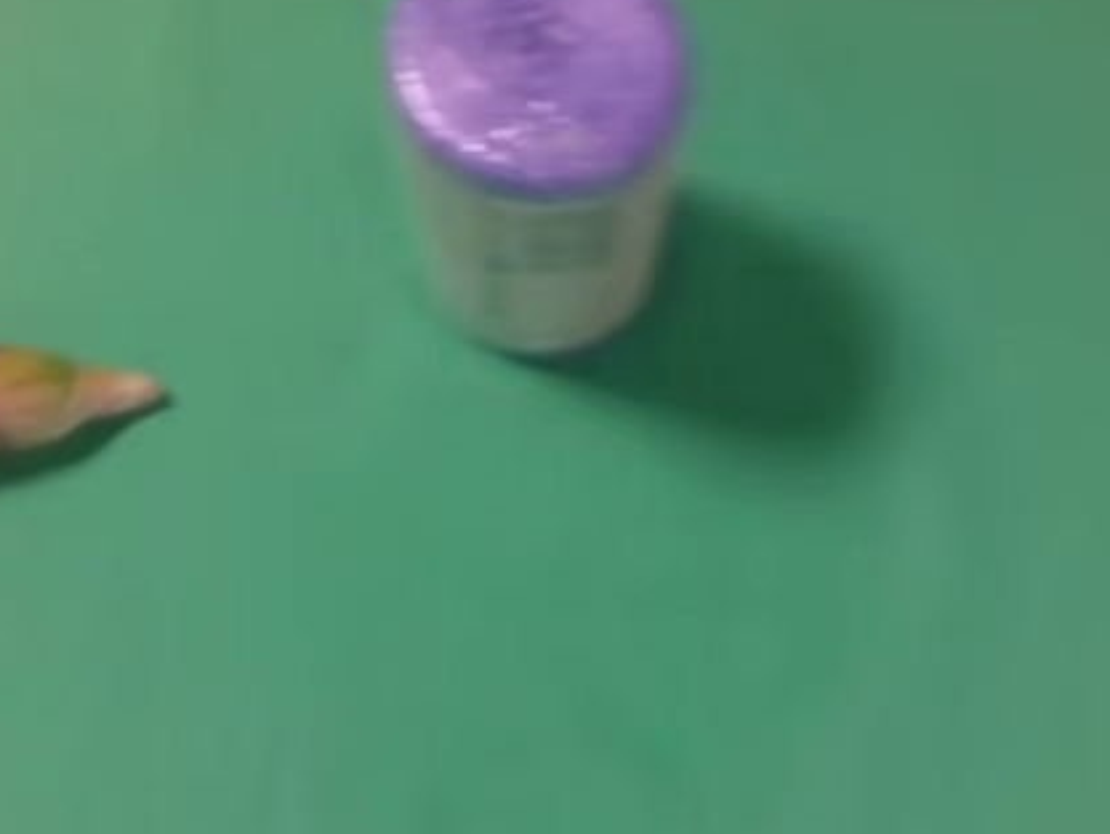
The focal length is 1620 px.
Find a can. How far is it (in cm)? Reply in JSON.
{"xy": [533, 46], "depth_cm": 33.2}
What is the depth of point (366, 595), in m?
0.426
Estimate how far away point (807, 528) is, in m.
0.427
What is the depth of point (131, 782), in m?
0.417
